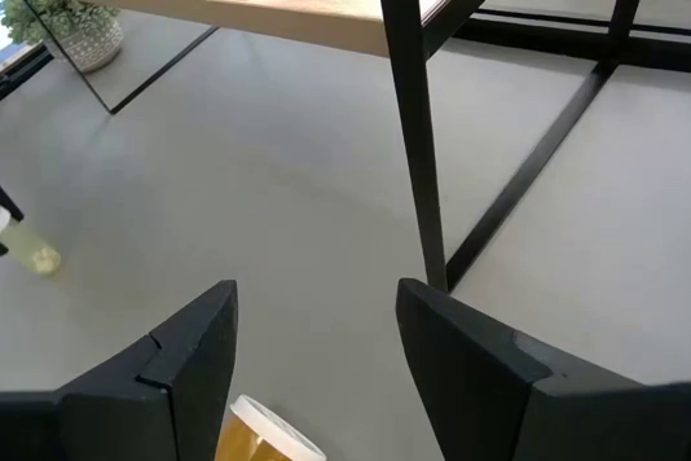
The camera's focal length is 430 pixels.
If the bottle at <32, 251> stays put and the white cap at <280, 434> is nudged so they separate, which way is the white cap at <280, 434> nudged, right or left, as the camera sees it?
Right.
To carry something from the bottle at <32, 251> over to the white cap at <280, 434>, which direction in the camera image does the arm travel, right or left?
Right.
